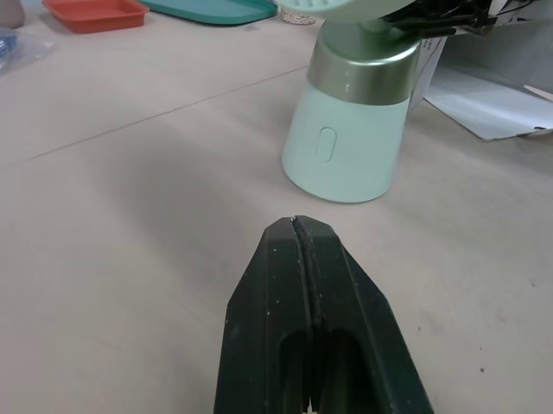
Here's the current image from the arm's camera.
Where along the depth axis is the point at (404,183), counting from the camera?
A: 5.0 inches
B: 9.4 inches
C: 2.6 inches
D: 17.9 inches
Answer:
B
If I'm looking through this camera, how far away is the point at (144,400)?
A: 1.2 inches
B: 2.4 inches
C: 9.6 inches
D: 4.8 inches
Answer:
D
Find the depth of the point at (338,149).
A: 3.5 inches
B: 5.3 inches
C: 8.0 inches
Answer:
C
